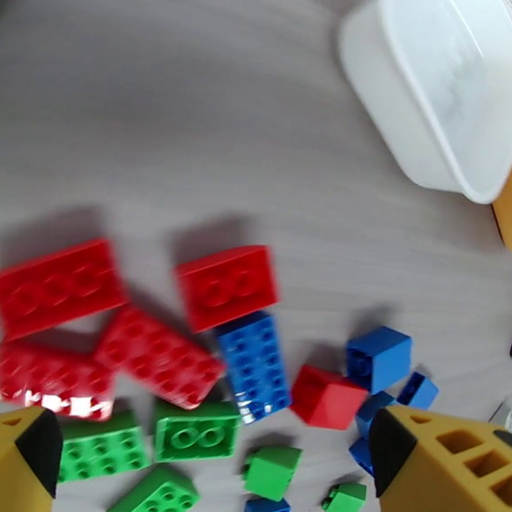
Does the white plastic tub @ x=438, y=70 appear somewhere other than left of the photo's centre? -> yes
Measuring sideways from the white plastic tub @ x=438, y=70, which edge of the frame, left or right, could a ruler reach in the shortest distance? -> right
